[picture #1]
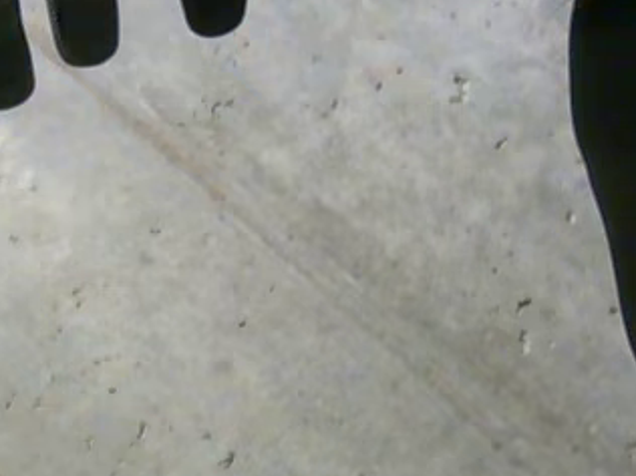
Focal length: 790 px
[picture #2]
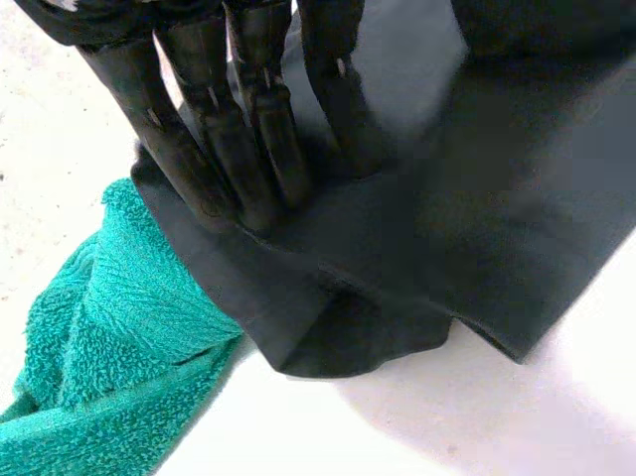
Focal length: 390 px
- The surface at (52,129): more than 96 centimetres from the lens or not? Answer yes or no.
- No.
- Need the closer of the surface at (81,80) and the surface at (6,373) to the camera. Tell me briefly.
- It's the surface at (6,373).
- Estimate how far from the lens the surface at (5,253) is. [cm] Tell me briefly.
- 50.2 centimetres or so.
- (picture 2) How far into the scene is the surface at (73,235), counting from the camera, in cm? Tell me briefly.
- Estimated at 53.0 centimetres.
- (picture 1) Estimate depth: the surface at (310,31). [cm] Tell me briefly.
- I'd say 64.0 centimetres.
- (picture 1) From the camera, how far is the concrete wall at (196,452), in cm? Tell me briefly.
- Its depth is about 47.9 centimetres.
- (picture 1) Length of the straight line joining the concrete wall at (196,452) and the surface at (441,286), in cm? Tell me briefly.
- About 19.7 centimetres.
